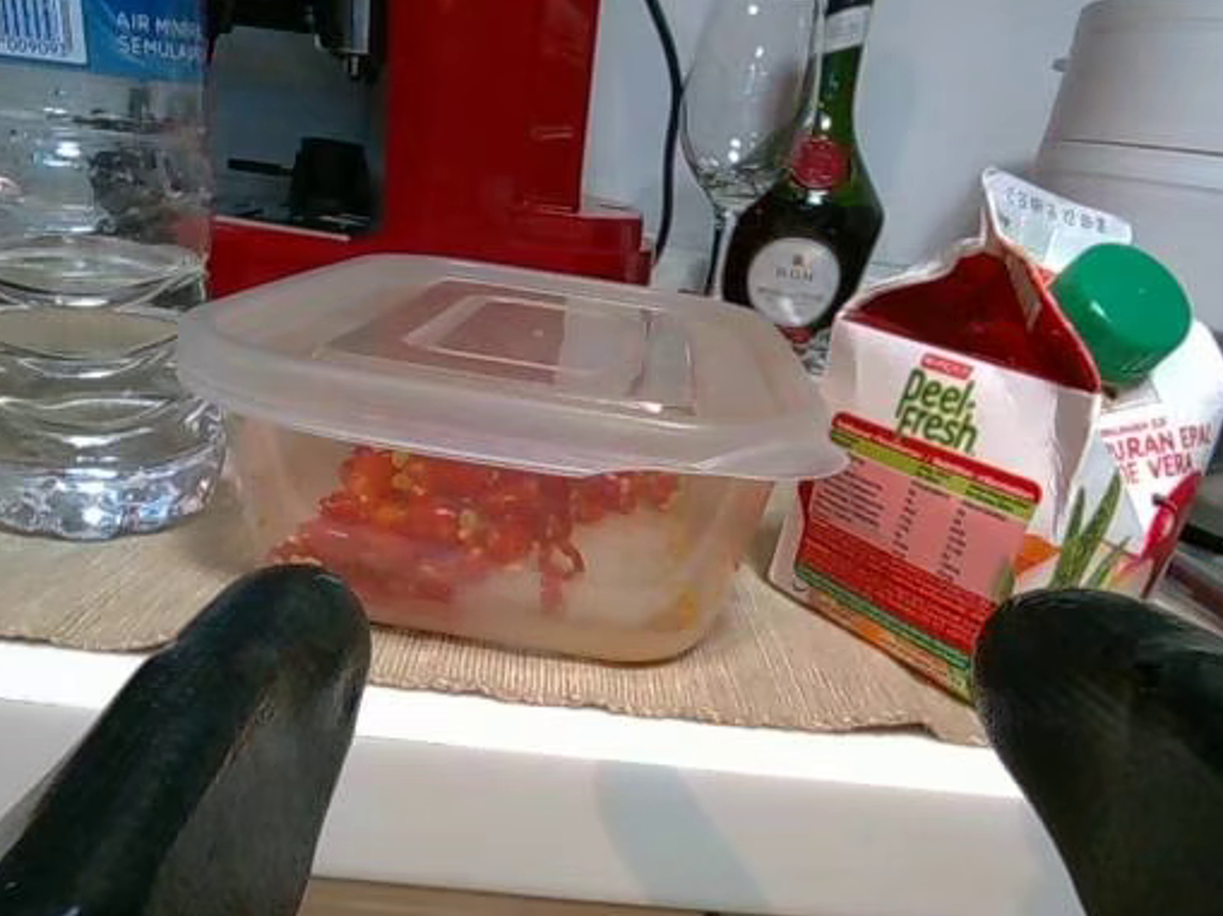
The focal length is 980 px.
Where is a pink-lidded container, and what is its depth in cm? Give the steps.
Pixel: (534, 458)
Endpoints: (228, 415), (768, 494)
Size in the image = √((768 - 228)² + (494 - 415)²) = 546 px
Actual size ≈ 10.2 cm
Distance from the camera = focal length × actual size / size in the image = 980 × 10.2 / 546 = 18.3 cm
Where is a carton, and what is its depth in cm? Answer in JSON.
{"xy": [1003, 474], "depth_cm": 20.4}
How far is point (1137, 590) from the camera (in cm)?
21.7
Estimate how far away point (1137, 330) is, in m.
0.200
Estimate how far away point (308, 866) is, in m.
0.087
